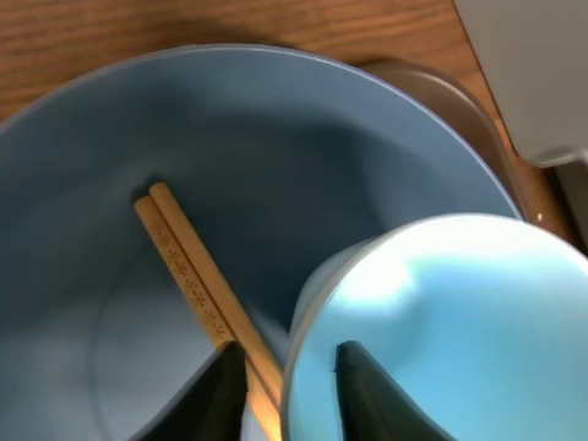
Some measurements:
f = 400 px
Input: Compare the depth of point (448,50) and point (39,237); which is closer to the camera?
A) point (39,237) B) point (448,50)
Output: A)
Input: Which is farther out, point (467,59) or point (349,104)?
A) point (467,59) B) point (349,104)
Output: A)
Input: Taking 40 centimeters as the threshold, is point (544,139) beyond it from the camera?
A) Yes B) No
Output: B)
